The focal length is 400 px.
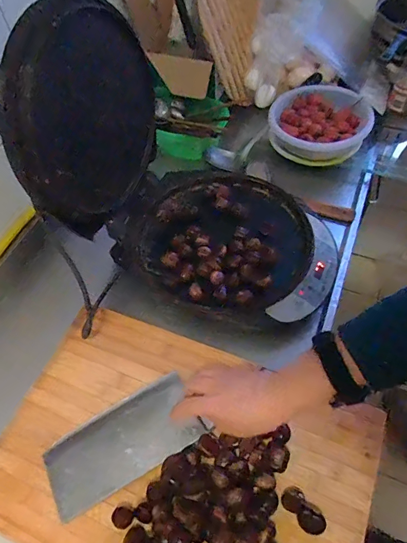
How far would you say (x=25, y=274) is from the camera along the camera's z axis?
27.78 inches

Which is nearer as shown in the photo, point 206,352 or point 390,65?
point 206,352

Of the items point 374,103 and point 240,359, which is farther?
point 374,103

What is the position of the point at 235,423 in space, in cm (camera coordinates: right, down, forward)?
(3.5, 16.8, 44.2)

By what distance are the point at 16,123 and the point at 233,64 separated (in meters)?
0.575

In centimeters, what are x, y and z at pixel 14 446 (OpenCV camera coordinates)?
(-25.2, 23.3, 53.5)

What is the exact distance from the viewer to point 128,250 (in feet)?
2.178

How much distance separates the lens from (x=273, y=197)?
0.719 meters

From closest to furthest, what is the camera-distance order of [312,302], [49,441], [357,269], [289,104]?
[49,441], [312,302], [289,104], [357,269]

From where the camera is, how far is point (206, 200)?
725mm

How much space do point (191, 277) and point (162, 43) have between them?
600 mm

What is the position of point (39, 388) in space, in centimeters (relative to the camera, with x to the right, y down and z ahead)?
(-23.7, 16.9, 58.0)

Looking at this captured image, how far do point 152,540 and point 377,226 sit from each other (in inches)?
53.17

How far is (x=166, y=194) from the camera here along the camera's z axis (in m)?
0.738

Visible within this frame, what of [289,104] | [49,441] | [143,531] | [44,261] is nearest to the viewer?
[143,531]

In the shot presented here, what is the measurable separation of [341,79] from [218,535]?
2.792 feet

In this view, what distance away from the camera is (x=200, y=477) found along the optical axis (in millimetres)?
469

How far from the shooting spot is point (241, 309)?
0.595 metres

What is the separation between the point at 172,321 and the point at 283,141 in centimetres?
41.7

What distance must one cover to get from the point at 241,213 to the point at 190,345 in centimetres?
25.2

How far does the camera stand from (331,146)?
0.737m

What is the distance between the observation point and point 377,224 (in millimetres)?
1490

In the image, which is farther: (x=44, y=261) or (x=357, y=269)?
(x=357, y=269)
